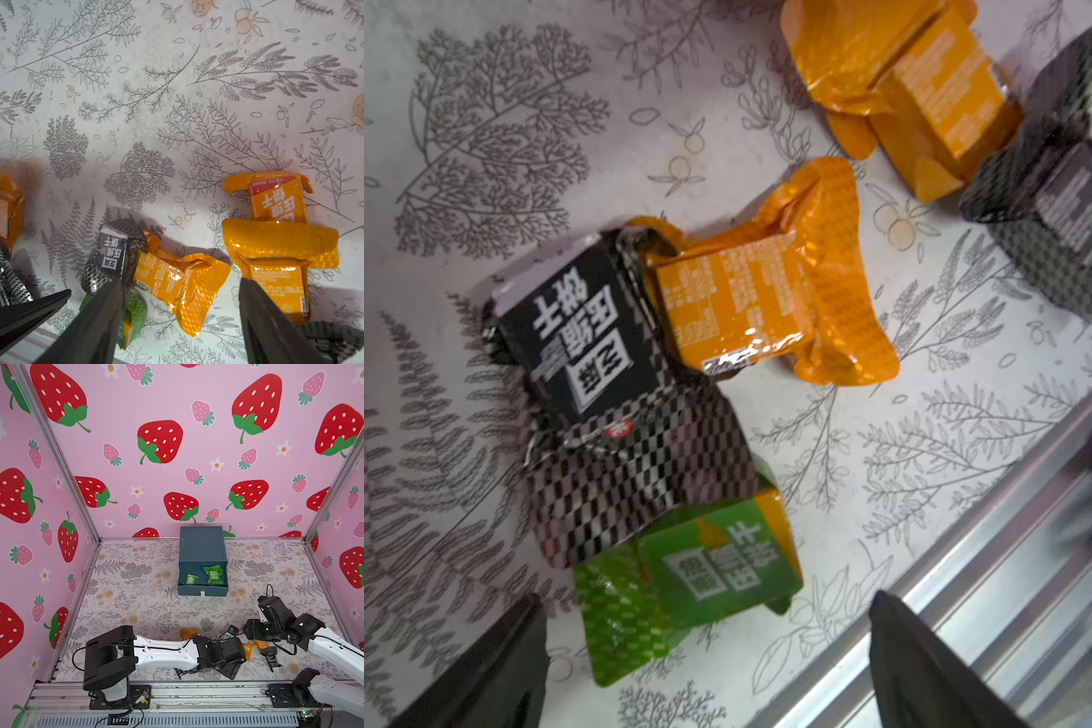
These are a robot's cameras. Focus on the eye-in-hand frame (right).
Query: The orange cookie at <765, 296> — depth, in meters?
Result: roughly 0.113 m
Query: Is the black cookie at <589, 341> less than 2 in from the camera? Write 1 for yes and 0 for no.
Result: 0
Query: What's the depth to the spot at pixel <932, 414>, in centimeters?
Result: roughly 14.4 cm
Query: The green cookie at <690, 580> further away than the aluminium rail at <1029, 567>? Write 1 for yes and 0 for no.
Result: 0
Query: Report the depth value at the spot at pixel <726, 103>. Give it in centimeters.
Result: roughly 12.7 cm
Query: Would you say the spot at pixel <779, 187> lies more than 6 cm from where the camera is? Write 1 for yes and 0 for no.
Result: 1
